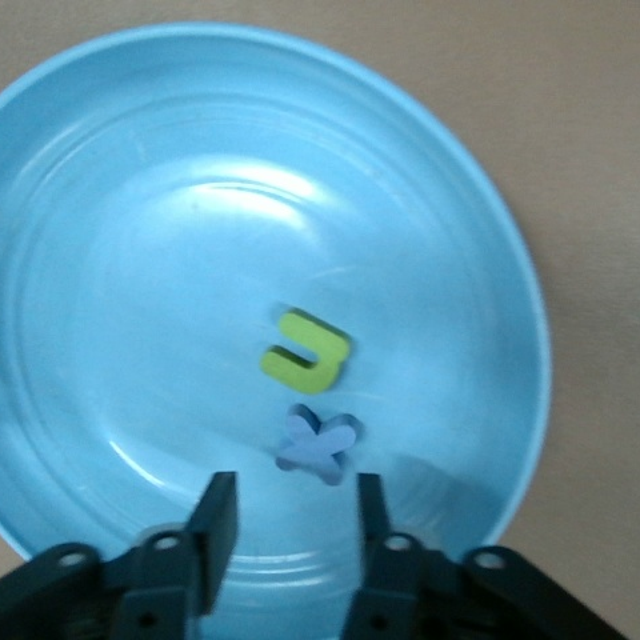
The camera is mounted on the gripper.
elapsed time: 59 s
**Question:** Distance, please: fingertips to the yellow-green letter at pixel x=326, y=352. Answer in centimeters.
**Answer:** 5.5

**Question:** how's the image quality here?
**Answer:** A bit soft, with some glare

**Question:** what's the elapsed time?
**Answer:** 59 s

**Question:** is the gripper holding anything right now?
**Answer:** No, the jaws are open and empty

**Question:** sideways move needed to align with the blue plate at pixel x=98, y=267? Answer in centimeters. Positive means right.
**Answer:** -6.6

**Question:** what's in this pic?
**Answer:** A green U-shaped letter and a bluish-purple X-shaped letter sit on a light blue plate on a brown surface, with black gripper fingers at the bottom edge.

